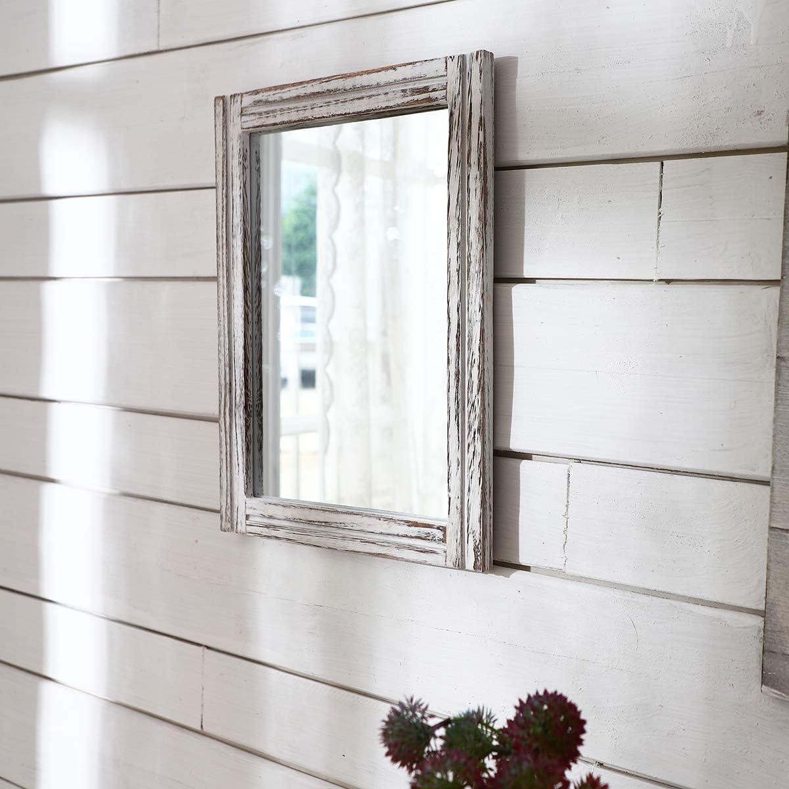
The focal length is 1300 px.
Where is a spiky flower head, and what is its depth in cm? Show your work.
Position in the image: (547, 728)
Opposite edges: (514, 714), (580, 743)
Span in the image = √((580 - 514)² + (743 - 714)²) = 72 px
Real span ≈ 4.7 cm
Depth = focal length × real span / span in the image = 1300 × 4.7 / 72 = 84.9 cm
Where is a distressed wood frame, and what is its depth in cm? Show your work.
Position in the image: (462, 311)
Opposite edges: (363, 74), (363, 551)
Span in the image = 551 - 74 = 477 px
Real span ≈ 39.9 cm
Depth = focal length × real span / span in the image = 1300 × 39.9 / 477 = 108.7 cm
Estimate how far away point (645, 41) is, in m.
0.981
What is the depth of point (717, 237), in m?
0.961
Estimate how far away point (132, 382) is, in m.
1.272
